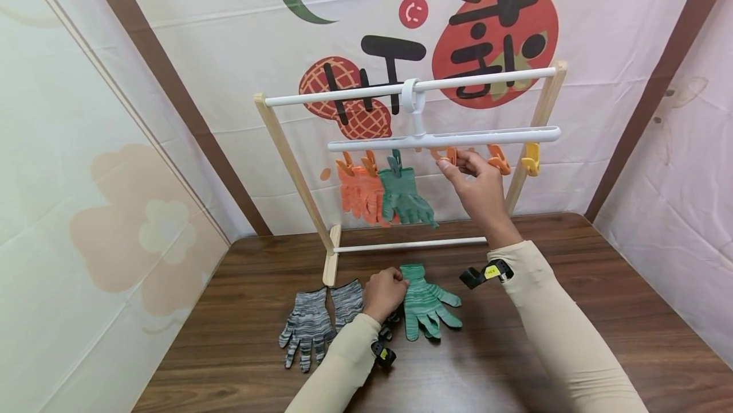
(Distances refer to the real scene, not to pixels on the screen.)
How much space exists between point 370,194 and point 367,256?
0.221 meters

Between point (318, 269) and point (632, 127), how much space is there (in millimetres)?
820

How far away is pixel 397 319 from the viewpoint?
544 mm

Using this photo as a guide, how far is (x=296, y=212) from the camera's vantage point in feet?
2.489

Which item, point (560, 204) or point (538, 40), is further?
point (560, 204)

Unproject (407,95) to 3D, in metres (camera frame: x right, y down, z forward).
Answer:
(0.039, -0.172, 0.384)

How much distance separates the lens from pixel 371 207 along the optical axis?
59.5cm

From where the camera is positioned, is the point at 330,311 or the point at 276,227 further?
the point at 276,227

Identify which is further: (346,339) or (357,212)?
(357,212)

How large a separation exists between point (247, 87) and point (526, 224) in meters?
0.770

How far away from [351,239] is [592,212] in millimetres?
706

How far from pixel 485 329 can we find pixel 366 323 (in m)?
0.255

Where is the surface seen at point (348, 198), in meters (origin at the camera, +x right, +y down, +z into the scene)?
(-0.074, -0.021, 0.638)

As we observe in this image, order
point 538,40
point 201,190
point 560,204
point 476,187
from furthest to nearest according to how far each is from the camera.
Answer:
point 560,204 > point 201,190 > point 538,40 > point 476,187

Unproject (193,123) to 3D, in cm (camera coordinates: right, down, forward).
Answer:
(-38.8, -19.3, 57.1)

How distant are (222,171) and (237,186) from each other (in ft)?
0.173

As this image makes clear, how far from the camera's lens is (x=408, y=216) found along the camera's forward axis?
59.3 cm

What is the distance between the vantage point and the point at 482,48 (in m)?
0.520

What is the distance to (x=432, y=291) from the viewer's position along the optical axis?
1.946 ft

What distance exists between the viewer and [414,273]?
604mm

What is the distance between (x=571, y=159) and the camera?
0.671 metres

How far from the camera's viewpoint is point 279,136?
44.7cm

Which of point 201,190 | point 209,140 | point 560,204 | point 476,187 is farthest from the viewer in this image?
point 560,204
